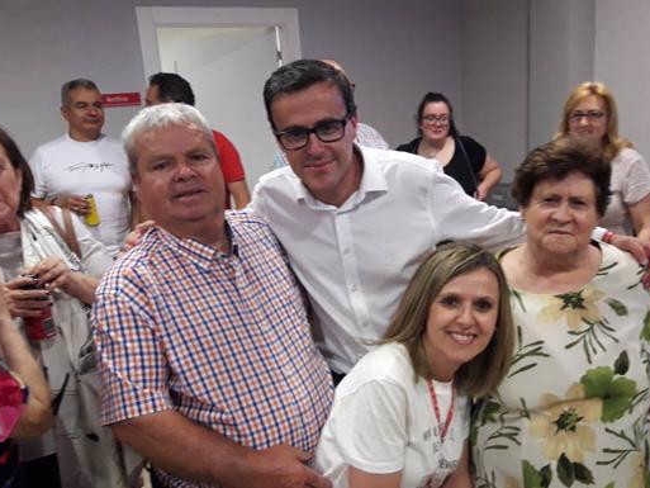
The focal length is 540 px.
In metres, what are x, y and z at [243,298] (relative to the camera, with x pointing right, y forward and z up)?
(-0.19, 1.30, -0.13)

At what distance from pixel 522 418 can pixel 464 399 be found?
0.15 meters

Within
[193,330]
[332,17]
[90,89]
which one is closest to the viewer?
[193,330]

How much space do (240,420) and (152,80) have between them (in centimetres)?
229

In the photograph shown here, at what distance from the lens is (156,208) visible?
129 cm

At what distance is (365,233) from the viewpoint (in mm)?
1479

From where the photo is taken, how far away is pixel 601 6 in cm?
388

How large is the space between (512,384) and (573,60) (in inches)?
133

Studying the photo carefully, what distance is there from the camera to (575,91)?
2684 mm

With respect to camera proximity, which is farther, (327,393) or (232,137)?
(232,137)

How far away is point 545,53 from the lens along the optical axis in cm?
404

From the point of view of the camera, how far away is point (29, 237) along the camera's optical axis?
4.87 feet

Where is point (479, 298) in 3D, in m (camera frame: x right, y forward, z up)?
(0.36, 1.25, -0.13)

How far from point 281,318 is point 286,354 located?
9cm

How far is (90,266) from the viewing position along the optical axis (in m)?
1.64

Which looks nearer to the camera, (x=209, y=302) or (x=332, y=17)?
(x=209, y=302)

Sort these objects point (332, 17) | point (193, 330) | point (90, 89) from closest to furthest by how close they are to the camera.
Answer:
point (193, 330) < point (90, 89) < point (332, 17)

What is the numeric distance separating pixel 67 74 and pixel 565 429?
3.63 m

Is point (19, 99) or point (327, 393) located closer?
point (327, 393)

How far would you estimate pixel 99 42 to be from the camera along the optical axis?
370cm

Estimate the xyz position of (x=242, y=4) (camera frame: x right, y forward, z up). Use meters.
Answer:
(-0.62, 4.11, 1.81)

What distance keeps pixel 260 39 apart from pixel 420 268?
3752 millimetres

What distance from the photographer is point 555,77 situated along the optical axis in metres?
3.99
